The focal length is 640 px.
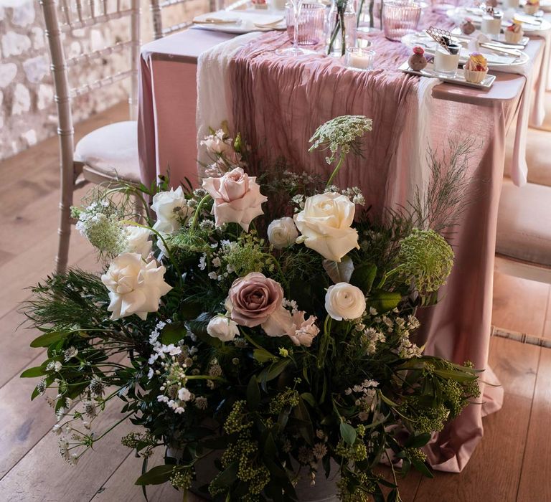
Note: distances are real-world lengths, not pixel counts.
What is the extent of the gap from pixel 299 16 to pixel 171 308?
0.83 metres

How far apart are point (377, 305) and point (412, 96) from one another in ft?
1.50

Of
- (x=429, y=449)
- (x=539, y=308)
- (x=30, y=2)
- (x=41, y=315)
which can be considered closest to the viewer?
(x=41, y=315)

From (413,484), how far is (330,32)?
112 cm

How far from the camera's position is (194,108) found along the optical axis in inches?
62.5

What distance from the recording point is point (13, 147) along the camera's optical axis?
3113 mm

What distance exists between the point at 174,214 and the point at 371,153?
455 millimetres

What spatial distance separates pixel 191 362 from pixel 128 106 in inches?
119

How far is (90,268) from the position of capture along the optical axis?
7.19 feet

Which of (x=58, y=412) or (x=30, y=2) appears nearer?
(x=58, y=412)

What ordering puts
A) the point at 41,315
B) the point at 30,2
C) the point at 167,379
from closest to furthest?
the point at 167,379, the point at 41,315, the point at 30,2

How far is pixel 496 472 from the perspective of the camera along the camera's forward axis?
1.52m

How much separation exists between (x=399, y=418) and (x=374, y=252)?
320 millimetres

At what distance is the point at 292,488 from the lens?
105 centimetres

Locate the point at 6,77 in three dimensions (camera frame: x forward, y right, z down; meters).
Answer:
(2.99, -1.27, -0.82)

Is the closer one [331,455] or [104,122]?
[331,455]

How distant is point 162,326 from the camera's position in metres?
1.13

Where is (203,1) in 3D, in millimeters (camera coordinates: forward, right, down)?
(4332, -492, -1700)

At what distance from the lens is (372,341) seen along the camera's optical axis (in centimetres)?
108

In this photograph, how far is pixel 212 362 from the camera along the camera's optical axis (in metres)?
1.11

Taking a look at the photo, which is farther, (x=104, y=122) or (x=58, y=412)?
(x=104, y=122)

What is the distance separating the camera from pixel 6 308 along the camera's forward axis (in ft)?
6.66

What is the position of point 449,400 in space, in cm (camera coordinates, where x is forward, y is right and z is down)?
(114, 31, 27)
